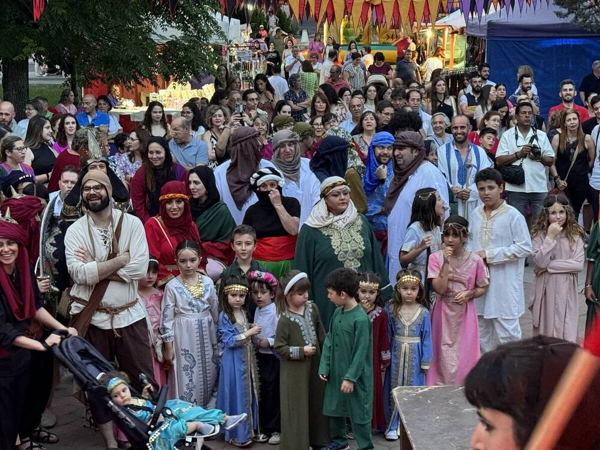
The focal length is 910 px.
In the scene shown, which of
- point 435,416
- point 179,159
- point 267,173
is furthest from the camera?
point 179,159

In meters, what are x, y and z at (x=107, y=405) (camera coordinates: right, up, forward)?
(-0.97, -0.91, 4.61)

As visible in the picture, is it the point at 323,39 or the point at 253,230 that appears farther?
the point at 323,39

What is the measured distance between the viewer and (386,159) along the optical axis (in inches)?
310

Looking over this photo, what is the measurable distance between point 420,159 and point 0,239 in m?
3.34

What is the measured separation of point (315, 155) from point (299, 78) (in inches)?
301

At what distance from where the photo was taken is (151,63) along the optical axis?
42.8 feet

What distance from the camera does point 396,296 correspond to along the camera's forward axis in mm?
5980

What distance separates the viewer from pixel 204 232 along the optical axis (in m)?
6.84

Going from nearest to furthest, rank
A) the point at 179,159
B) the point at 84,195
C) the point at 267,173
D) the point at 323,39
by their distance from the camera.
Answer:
the point at 84,195 < the point at 267,173 < the point at 179,159 < the point at 323,39

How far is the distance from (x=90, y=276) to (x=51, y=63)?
9.84 metres

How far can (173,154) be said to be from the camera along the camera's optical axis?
8914 millimetres

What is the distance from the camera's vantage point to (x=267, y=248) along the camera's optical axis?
6.62m

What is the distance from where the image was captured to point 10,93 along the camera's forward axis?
1291 cm

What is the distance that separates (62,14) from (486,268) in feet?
24.7

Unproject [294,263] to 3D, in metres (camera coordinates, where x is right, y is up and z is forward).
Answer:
(-0.04, -0.26, 6.32)

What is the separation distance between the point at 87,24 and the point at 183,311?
278 inches

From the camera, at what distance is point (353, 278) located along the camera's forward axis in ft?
18.0

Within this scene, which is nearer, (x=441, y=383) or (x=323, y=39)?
(x=441, y=383)

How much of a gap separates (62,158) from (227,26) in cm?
1180

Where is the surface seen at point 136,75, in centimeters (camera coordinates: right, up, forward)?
(-241, 220, 1345)

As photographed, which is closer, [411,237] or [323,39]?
[411,237]

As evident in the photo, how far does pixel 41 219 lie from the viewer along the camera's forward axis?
246 inches
